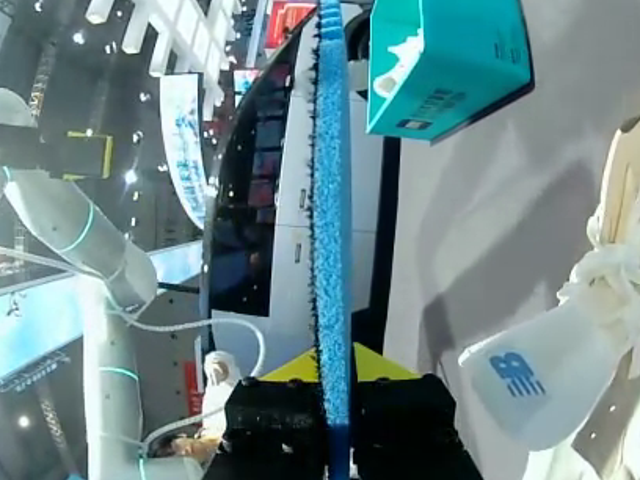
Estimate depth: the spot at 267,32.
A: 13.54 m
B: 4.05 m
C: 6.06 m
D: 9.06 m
C
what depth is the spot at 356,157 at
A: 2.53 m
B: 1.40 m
A
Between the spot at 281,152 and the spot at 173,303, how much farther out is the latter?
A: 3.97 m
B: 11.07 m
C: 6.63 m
A
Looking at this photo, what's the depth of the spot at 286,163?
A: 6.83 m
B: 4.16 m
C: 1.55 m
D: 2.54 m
D
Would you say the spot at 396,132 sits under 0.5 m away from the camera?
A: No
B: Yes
A
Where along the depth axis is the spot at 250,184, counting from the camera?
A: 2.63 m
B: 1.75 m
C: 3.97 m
A
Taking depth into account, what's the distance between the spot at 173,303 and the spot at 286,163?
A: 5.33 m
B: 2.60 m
A
